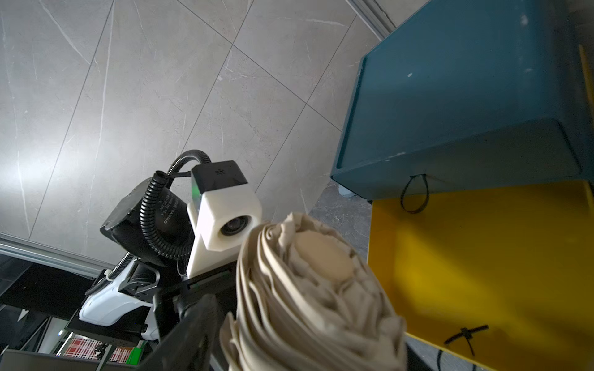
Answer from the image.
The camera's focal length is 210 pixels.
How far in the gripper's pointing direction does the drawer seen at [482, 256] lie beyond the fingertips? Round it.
0.11m forward.

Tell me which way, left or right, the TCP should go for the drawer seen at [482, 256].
Should be right.

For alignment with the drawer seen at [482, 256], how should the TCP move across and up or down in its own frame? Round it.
It's 0.21m right and 0.08m down in the gripper's frame.

